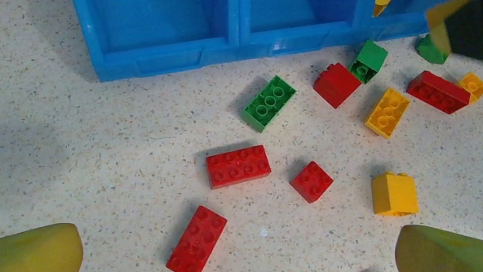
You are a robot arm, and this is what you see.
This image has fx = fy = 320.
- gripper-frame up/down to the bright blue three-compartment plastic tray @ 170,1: up 2.8 centimetres
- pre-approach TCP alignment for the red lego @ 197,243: left 3.7 centimetres, down 16.0 centimetres
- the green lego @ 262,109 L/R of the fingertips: right
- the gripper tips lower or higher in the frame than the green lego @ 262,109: lower
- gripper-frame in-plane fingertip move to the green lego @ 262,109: right 2.8 centimetres, down 7.5 centimetres
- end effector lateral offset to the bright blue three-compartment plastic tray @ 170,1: left 9.2 centimetres
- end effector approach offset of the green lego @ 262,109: 26.2 centimetres
